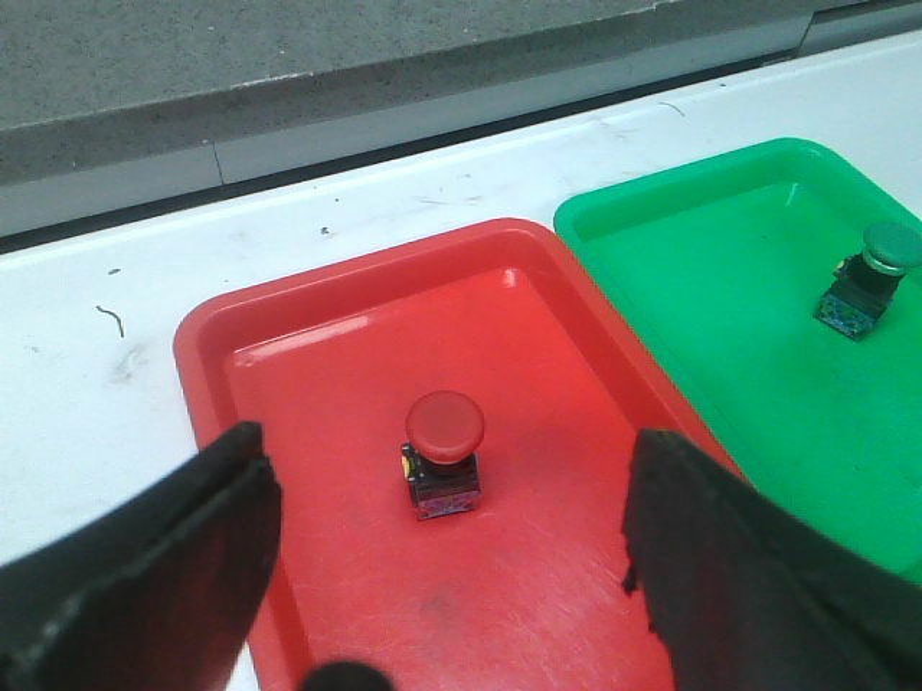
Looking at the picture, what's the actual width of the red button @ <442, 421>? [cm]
Approximately 3.6 centimeters
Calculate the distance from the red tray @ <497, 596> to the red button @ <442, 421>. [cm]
Approximately 9.9 centimeters
